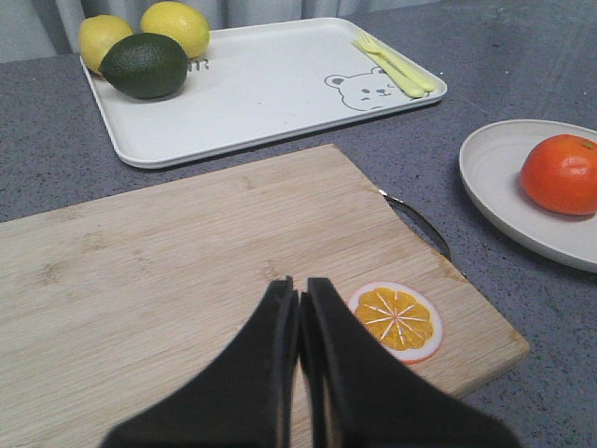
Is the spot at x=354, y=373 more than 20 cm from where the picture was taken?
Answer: no
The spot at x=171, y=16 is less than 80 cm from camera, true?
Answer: yes
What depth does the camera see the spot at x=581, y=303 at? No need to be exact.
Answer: 33 cm
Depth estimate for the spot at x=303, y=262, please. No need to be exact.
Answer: 32 cm
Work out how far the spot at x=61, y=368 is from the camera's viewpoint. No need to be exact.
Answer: 25 cm
